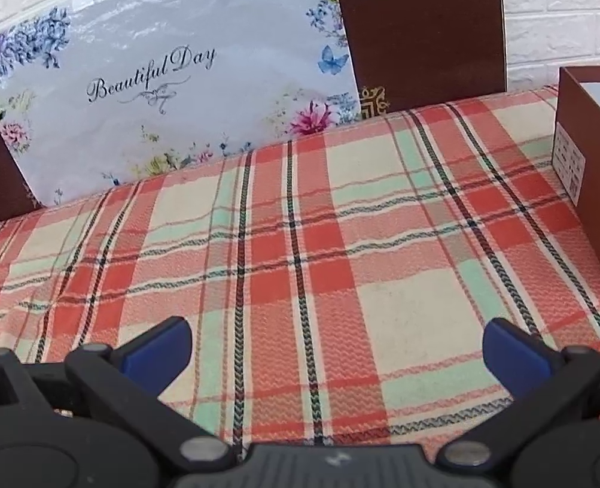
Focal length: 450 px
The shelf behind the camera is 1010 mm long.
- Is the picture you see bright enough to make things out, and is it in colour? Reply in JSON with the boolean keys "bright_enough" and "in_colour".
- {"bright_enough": true, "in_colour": true}
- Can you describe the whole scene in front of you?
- A red, cream and pale green plaid cloth covers the surface in front of my open black gripper, which has blue pads. At the back, a white item printed with flowers and a butterfly stands beside brown panels, in front of a white brick-patterned wall. Part of a brown box with a white label is at the right edge.
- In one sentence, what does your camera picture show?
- A gripper with blue pads is held open over a plaid cloth, with a floral printed item and brown box-like objects around the edges.
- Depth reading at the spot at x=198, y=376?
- I'd say 29.2 centimetres.
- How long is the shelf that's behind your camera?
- 1010 mm
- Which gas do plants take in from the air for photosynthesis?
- Carbon dioxide
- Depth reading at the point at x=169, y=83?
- Close to 47.7 centimetres.
